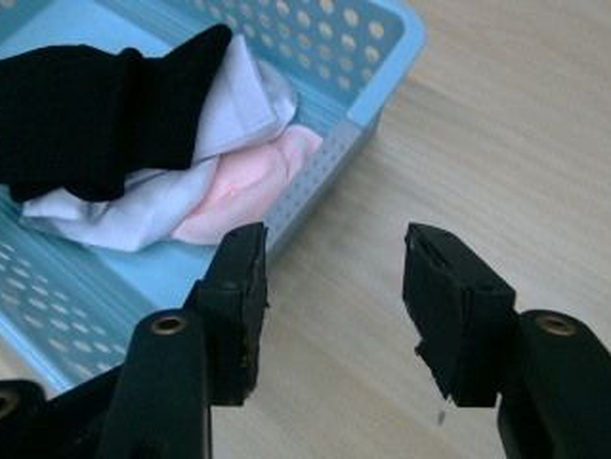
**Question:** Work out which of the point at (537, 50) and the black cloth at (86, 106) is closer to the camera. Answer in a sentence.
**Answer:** Out of the point at (537, 50) and the black cloth at (86, 106), closest to the camera is the black cloth at (86, 106).

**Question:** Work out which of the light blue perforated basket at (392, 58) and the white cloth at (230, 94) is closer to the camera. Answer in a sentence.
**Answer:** Out of the light blue perforated basket at (392, 58) and the white cloth at (230, 94), closest to the camera is the light blue perforated basket.

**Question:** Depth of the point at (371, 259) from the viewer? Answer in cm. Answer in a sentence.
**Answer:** The point at (371, 259) has a depth from the camera of 23.5 centimeters.

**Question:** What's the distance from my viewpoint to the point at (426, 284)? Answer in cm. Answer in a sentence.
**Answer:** Relative to the camera, the point at (426, 284) sits at a depth of 8.6 centimeters.

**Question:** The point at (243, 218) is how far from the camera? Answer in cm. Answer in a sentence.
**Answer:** The point at (243, 218) appears at a camera distance of 22.4 centimeters.

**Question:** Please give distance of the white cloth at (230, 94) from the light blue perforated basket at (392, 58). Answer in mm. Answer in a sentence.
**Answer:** The straight-line distance between the white cloth at (230, 94) and the light blue perforated basket at (392, 58) is 104 millimeters.

